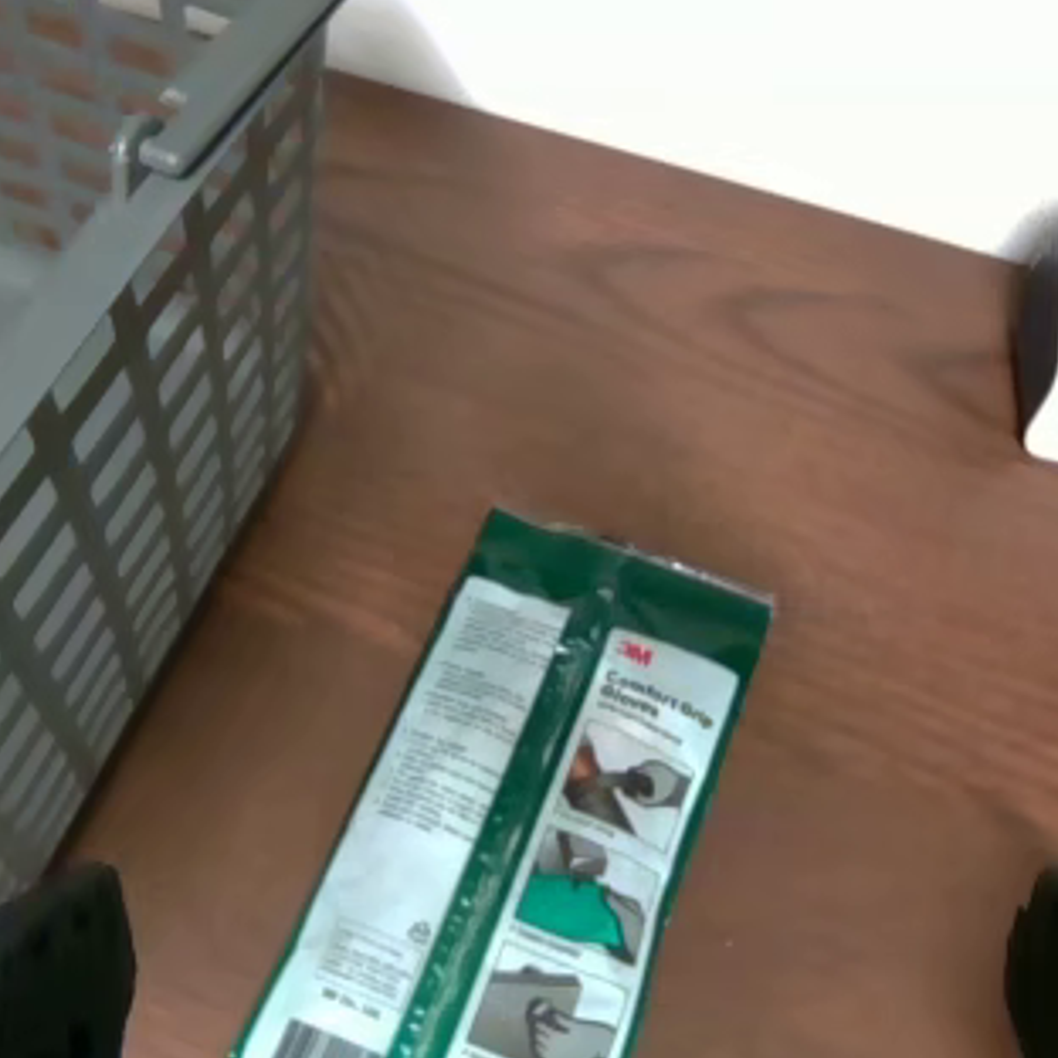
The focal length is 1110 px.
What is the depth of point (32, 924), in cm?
8.3
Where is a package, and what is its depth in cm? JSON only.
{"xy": [439, 1032], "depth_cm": 40.2}
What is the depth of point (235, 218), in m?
0.32
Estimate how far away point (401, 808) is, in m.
0.44
